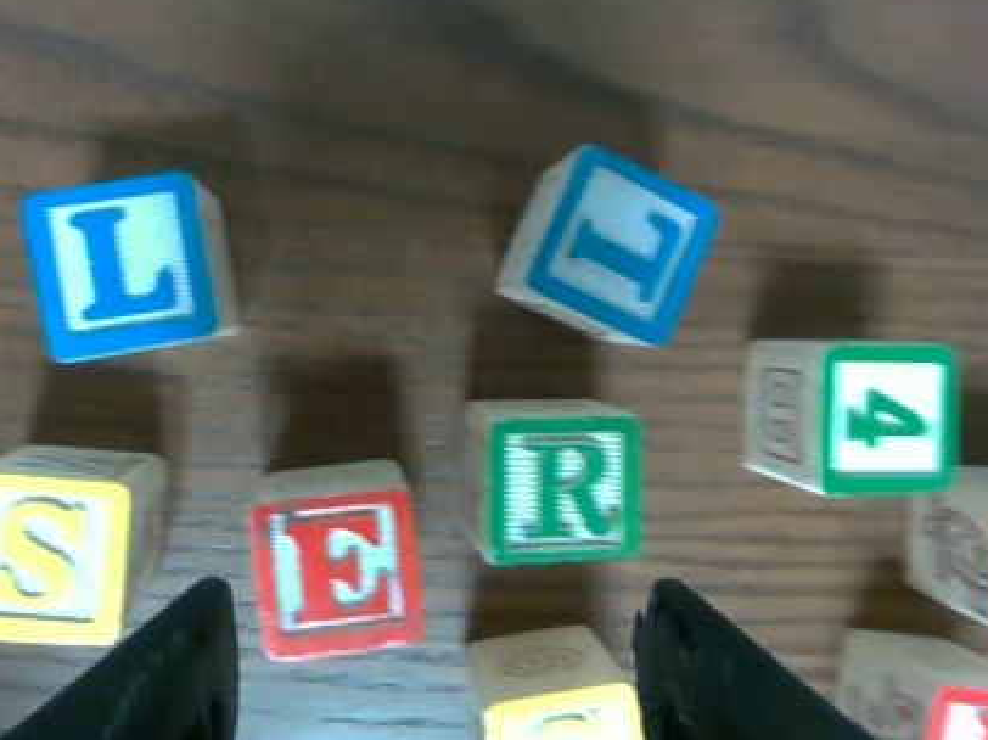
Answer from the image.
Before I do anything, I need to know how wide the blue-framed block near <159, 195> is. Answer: Roughly 1.2 inches
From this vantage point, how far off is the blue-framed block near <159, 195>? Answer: Roughly 5.5 inches
